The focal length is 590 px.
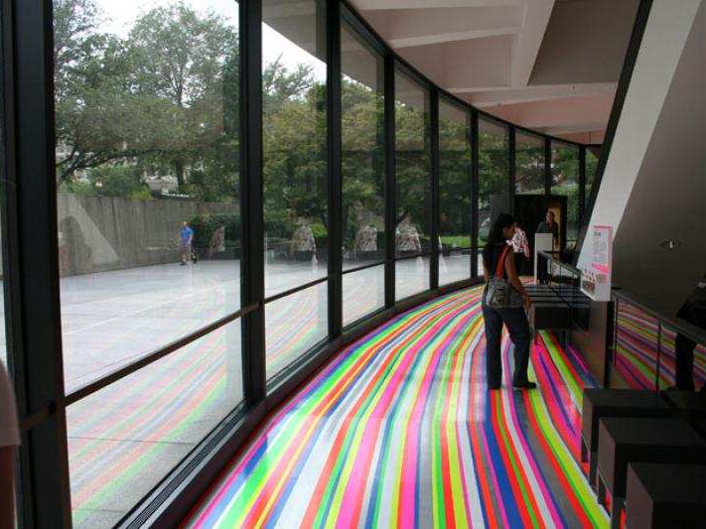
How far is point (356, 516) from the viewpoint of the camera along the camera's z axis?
10.2 feet

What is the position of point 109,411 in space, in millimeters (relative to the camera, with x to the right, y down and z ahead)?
(-1067, 644, 2572)

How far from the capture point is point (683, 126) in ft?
14.0

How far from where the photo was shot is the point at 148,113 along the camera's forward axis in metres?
2.89

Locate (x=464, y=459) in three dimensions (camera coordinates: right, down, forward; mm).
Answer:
(729, 1278, 3883)

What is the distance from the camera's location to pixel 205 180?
3.61m

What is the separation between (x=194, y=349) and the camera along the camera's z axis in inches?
138

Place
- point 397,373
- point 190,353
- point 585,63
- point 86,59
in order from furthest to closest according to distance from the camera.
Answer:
1. point 585,63
2. point 397,373
3. point 190,353
4. point 86,59

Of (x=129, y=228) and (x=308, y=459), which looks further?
(x=308, y=459)

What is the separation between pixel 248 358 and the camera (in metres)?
4.40

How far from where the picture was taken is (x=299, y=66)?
5.56m

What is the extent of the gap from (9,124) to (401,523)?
252 centimetres

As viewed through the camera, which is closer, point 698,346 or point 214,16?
point 698,346

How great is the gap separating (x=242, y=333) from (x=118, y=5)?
7.98 ft

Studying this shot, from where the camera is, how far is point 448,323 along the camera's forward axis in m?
8.79

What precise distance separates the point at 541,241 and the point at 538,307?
567cm

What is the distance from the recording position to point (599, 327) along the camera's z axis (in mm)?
4941

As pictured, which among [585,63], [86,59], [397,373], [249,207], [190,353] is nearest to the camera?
[86,59]

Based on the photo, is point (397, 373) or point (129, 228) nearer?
point (129, 228)

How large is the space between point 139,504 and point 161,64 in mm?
2190

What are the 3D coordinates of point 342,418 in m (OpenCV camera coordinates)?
(-0.09, 1.21, 4.65)

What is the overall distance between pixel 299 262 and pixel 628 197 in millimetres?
3004

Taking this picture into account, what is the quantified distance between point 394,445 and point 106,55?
9.84 ft
